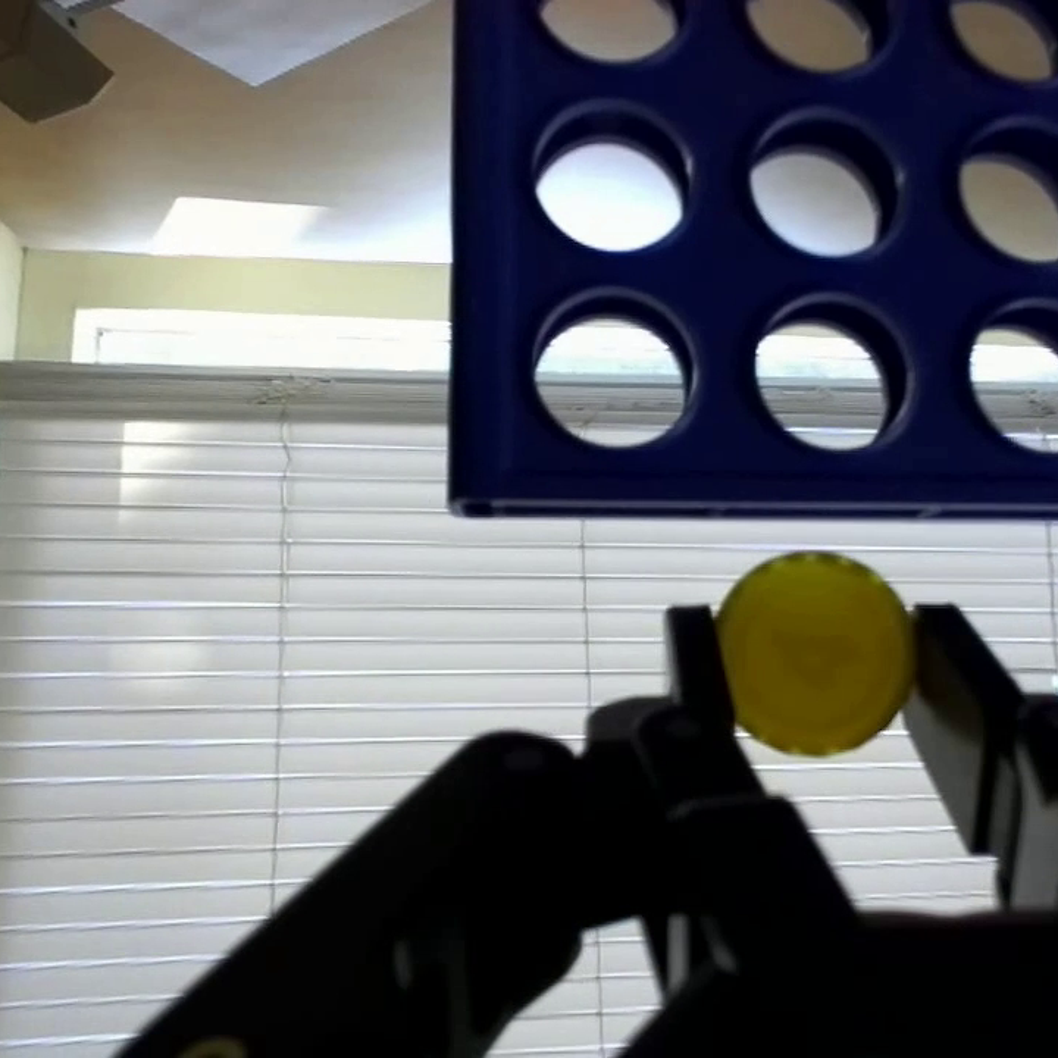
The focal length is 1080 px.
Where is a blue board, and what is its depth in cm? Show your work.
Location: (707, 105)
Endpoints: (1004, 78), (1004, 516)
Size in the image = 516 - 78 = 438 px
Actual size ~ 7.3 cm
Depth = focal length * actual size / size in the image = 1080 * 7.3 / 438 = 18.0 cm
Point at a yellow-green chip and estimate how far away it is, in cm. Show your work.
Location: (811, 614)
Endpoints: (795, 553), (843, 751)
Size in the image = sqrt((843 - 795)**2 + (751 - 553)**2) = 204 px
Actual size ~ 3.0 cm
Depth = focal length * actual size / size in the image = 1080 * 3.0 / 204 = 15.9 cm
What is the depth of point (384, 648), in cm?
69.1
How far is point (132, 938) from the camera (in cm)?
65.2
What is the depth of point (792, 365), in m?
0.749
